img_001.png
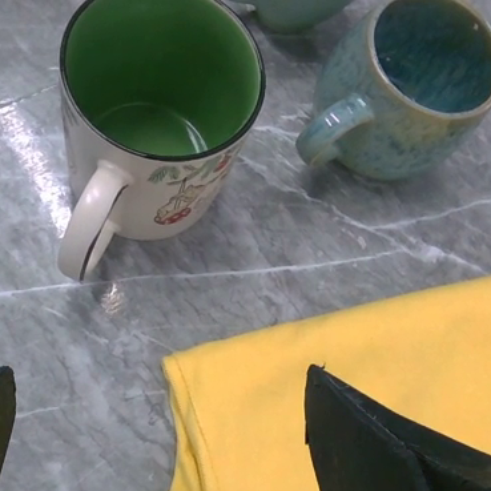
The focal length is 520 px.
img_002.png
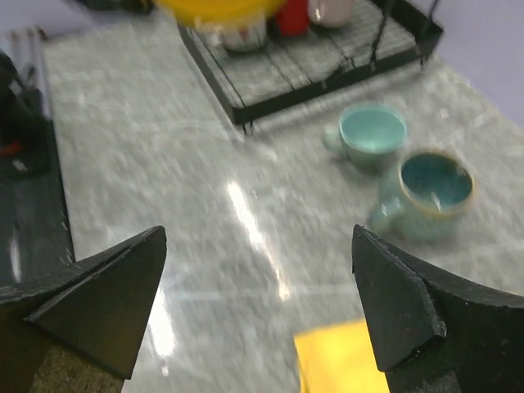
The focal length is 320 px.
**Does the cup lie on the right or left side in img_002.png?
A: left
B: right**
B

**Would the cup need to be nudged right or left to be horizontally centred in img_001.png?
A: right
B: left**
A

